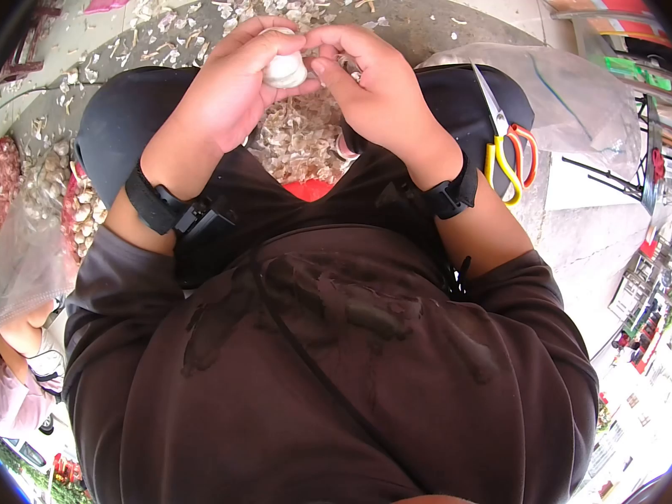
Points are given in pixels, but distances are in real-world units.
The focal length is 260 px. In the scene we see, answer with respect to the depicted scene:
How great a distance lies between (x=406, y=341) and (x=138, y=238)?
22.0 centimetres

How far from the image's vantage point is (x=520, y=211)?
884mm

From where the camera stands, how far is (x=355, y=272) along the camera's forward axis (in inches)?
9.15

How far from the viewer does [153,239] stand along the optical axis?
0.178 m

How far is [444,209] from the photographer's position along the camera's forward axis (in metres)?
0.224

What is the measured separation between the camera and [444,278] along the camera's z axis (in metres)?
0.282

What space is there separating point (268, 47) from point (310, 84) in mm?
75

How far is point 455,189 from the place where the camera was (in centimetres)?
20.9

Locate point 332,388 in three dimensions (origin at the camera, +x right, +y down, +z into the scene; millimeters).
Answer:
(-2, 81, 138)

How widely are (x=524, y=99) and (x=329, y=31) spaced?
0.840 feet

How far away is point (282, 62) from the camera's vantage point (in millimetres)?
154

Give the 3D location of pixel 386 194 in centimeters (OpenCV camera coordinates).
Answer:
(5.3, -6.1, 26.5)

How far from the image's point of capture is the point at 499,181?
0.853 ft

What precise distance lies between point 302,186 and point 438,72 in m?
0.457

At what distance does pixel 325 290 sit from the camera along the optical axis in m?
0.192

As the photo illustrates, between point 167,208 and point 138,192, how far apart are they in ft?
0.096

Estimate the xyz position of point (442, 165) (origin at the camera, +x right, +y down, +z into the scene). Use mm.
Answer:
(91, -74, 199)

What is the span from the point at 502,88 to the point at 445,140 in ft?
0.445
